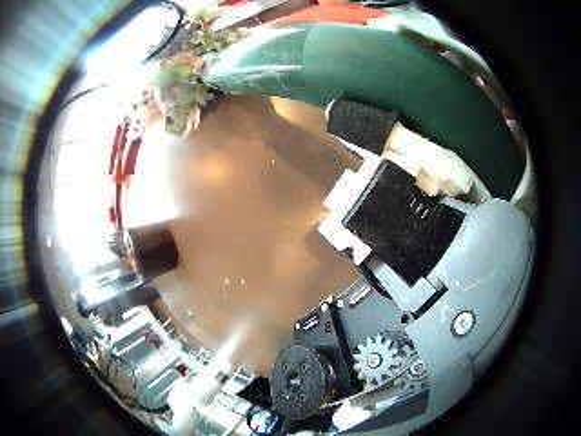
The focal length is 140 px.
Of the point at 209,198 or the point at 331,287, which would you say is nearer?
the point at 331,287

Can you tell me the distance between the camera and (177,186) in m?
0.209

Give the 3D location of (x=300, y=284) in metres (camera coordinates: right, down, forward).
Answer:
(0.018, 0.083, 0.152)

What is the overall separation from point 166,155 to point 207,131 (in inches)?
5.76

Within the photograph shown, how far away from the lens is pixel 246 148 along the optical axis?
0.150 meters

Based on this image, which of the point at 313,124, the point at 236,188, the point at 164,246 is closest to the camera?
the point at 313,124

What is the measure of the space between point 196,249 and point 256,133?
20.9cm

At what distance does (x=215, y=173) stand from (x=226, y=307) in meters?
0.234

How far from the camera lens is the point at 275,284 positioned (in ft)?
0.538

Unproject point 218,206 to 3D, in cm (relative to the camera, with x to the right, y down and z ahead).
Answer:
(-9.2, -1.2, 17.7)

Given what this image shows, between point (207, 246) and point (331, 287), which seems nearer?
point (331, 287)

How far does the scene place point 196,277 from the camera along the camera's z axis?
0.226 m

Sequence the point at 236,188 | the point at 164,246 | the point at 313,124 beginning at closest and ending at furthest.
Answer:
the point at 313,124
the point at 236,188
the point at 164,246

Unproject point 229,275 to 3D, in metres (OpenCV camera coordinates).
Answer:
(-0.086, 0.092, 0.190)

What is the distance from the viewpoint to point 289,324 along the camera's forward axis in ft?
0.552

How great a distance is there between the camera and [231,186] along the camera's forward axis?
0.165m

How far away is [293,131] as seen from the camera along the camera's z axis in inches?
5.09

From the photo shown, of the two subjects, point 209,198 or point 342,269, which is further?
point 209,198

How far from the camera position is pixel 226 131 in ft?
0.515

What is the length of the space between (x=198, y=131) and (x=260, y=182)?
0.149 meters

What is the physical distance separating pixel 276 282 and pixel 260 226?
75 millimetres

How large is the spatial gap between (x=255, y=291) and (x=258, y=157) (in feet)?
0.585

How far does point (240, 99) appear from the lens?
5.63 inches
